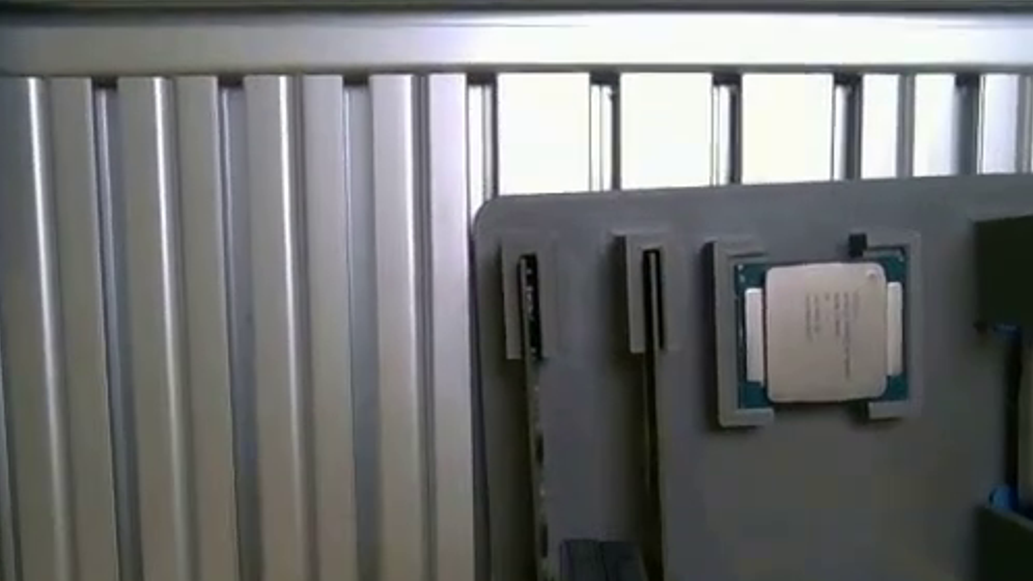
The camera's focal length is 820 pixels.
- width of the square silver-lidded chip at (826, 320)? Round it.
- about 4 cm
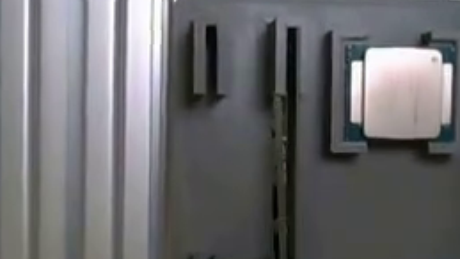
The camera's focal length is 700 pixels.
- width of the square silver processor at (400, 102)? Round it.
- about 4 cm
